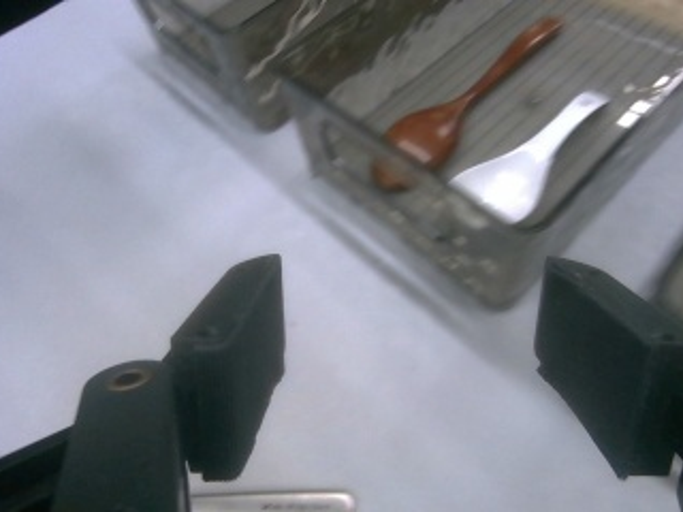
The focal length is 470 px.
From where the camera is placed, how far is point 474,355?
217 mm

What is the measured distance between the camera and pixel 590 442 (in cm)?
19.0

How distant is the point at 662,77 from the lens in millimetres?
278

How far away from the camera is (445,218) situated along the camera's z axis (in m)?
0.194

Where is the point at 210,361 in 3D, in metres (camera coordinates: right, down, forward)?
(-0.018, 0.014, 0.064)

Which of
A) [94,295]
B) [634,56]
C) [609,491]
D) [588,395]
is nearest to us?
[588,395]

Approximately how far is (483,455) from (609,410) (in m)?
0.137

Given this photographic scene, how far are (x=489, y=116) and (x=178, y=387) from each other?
0.887ft

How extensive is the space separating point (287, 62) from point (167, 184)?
0.395ft

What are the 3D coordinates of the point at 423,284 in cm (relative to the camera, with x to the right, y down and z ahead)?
(4.3, 1.5, 23.9)

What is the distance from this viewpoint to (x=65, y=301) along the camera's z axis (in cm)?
27.1

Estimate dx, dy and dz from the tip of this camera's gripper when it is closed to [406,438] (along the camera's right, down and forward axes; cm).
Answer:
(1.4, 7.4, 9.3)

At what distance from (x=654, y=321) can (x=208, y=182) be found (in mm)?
271

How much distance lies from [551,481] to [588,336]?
14.0 cm

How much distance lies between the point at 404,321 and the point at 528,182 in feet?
0.327

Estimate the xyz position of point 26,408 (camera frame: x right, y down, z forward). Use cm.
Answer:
(-15.8, 7.7, 24.2)

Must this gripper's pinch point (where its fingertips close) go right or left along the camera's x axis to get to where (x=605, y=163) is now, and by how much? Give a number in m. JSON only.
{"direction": "right", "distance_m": 0.085}

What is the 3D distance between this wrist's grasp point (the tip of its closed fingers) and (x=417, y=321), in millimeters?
124

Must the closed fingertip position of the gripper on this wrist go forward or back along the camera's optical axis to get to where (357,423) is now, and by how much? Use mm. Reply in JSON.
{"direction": "forward", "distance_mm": 99}

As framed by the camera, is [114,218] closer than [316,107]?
No

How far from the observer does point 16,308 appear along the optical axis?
274 millimetres

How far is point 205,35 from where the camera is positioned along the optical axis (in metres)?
0.262

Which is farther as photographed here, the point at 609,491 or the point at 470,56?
the point at 470,56

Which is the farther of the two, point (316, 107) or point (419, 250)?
point (419, 250)

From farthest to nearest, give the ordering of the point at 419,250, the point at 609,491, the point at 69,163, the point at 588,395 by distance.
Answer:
1. the point at 69,163
2. the point at 419,250
3. the point at 609,491
4. the point at 588,395

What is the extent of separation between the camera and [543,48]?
1.009 feet

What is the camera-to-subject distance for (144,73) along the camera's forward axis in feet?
1.194
